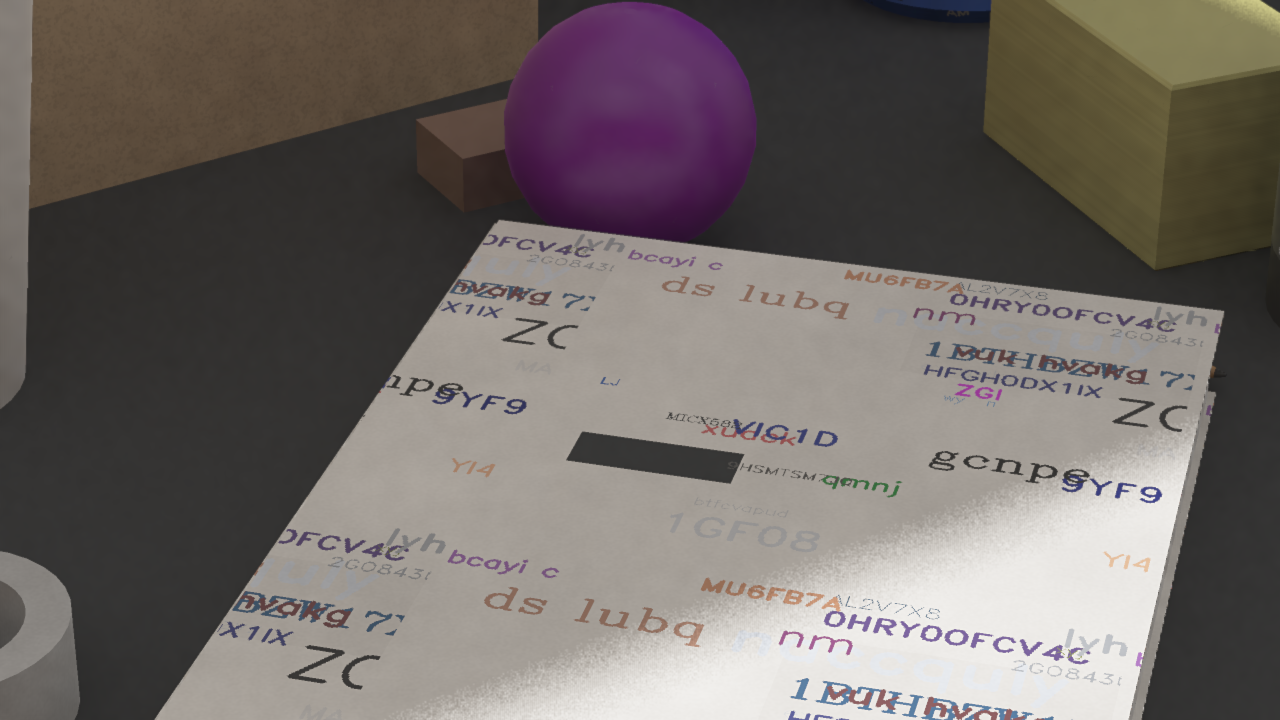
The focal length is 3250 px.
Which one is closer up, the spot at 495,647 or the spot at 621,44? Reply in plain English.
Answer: For the spot at 495,647 versus the spot at 621,44, closer to the camera is the spot at 495,647.
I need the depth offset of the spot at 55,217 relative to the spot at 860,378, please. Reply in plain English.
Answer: Seen from the camera, the spot at 55,217 lies further off than the spot at 860,378 by about 10.6 cm.
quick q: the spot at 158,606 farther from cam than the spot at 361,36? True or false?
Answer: false
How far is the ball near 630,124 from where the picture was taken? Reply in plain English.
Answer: The estimated depth of the ball near 630,124 from the camera is 70.0 cm.
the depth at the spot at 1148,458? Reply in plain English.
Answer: Looking through the camera, the spot at 1148,458 is about 61.9 cm away.
